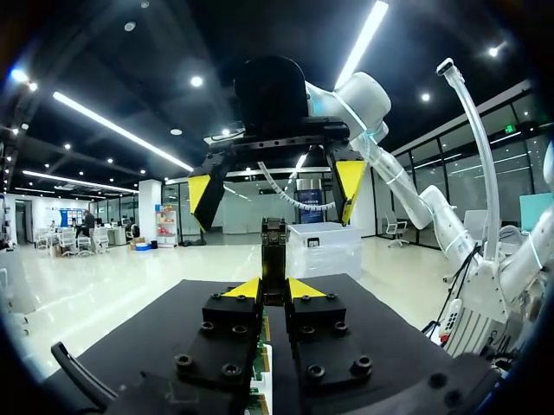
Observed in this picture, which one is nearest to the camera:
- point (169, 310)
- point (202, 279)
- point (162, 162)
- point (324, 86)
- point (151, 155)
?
point (169, 310)

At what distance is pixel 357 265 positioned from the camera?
2.33 meters

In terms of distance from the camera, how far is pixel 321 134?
15.8cm

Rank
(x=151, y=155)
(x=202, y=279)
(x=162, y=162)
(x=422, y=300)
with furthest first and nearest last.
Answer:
(x=162, y=162)
(x=151, y=155)
(x=202, y=279)
(x=422, y=300)

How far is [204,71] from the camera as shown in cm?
160.5

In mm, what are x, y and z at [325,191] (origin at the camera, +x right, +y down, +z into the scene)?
(1434, -593, 5529)

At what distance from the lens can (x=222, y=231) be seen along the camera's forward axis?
5.52 m

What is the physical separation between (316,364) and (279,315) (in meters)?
0.45

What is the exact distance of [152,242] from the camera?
4.84 meters

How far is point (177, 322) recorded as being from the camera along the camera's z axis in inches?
13.65

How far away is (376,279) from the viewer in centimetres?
222.9

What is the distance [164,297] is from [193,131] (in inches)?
136.24

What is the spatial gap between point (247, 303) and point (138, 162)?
572.9cm

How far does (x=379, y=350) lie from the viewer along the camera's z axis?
22.4 cm

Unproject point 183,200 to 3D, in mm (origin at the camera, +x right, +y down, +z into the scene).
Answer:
(-3271, -356, 5622)

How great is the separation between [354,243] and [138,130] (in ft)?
13.93

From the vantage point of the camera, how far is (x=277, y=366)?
0.23 metres

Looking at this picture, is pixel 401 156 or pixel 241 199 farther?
pixel 241 199

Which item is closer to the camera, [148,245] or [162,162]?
[162,162]

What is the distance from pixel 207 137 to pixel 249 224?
118.55 inches

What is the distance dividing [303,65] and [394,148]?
372.4 centimetres

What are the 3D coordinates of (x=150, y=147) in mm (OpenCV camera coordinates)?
(-2599, -1277, 2850)

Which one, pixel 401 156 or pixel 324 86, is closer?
pixel 324 86
